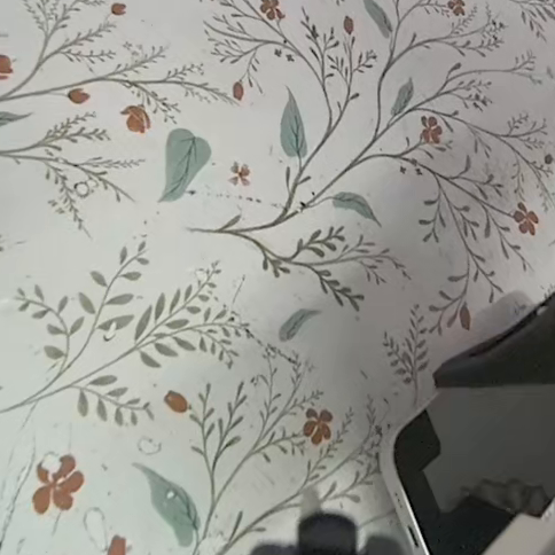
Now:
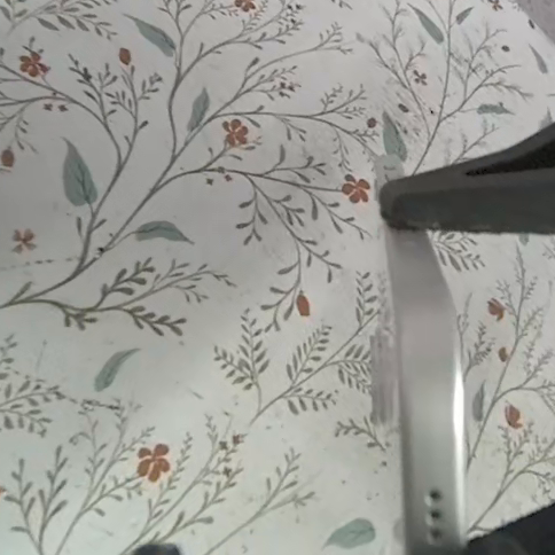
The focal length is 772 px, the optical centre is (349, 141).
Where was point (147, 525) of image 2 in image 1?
[304, 485]
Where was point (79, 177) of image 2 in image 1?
[294, 128]
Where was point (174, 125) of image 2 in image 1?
[380, 105]
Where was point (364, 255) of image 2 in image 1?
[523, 286]
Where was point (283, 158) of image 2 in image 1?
[468, 169]
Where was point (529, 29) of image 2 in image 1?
out of view
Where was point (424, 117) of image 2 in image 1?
out of view
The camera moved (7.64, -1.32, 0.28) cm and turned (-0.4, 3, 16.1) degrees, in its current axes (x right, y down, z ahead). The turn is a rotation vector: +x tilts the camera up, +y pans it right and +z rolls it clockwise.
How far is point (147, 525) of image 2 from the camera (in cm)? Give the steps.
In image 1: (304, 485)
Lens distortion: small, but non-square pixels can throw off triangulation
Estimated depth ~ 28.7 cm
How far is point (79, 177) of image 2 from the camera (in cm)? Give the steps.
In image 1: (294, 128)
Lens distortion: small
Corrected for the turn = (294, 128) rotated by (0.4, -3, -16.1) degrees = (251, 144)
Shift in x = 251 - 79 = 172 px
Pixels from centre = 251 - 349 = -98 px
Depth = (focal length * move right - pixels from centre * move ahead) / shift = (772 * 7.64 - (-98) * 0.28) / 172 = (5898.08 - (-27.44)) / 172 = 5925.52 / 172 = 34.5 cm
